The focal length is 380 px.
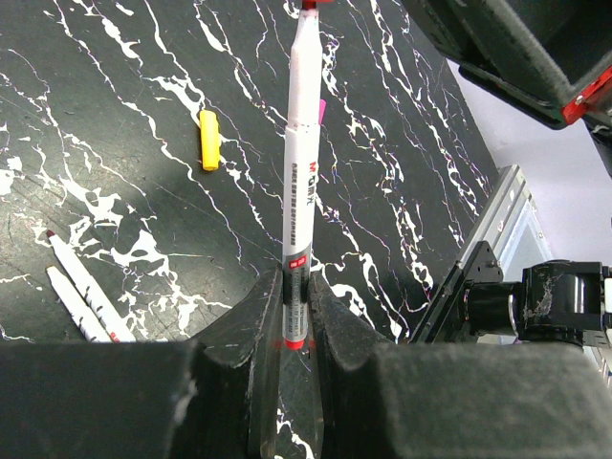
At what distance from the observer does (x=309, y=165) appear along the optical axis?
0.11m

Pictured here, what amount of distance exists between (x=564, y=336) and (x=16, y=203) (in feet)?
1.47

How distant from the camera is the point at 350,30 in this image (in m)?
0.40

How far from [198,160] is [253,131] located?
58 millimetres

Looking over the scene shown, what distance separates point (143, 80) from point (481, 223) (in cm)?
46.0

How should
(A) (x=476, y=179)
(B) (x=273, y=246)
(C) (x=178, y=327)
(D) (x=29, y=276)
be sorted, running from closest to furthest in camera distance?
(D) (x=29, y=276) < (C) (x=178, y=327) < (B) (x=273, y=246) < (A) (x=476, y=179)

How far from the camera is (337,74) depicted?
1.240 feet

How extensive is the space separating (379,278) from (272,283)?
0.868ft

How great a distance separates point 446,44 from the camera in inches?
4.80

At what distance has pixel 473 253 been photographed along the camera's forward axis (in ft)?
1.61

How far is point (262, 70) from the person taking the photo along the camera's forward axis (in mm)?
319

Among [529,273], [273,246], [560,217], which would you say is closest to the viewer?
[273,246]

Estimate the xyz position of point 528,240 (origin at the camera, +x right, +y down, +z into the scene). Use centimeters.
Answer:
(37.6, 1.4, 61.2)

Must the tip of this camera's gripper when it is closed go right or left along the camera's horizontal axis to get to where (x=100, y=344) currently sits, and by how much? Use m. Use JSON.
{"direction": "left", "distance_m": 0.017}

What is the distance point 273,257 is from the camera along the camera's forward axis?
0.983 feet

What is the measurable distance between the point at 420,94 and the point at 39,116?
41.1cm

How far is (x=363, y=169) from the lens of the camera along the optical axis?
382 millimetres

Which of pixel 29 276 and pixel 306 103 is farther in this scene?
pixel 29 276

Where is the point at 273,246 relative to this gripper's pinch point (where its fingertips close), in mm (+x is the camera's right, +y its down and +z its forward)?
(-19, -7, 151)

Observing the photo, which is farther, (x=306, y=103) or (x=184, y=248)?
(x=184, y=248)

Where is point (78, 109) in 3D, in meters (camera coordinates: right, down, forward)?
(-0.134, -0.075, 0.227)

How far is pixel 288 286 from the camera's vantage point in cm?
13.5

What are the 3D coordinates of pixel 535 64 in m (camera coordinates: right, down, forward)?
(0.054, -0.038, 0.085)

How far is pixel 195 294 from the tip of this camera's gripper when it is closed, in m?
0.13

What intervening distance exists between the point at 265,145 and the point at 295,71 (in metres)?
0.22

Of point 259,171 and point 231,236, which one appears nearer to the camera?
point 231,236

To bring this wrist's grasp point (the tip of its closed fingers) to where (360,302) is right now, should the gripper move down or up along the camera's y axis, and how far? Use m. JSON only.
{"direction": "down", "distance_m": 0.048}
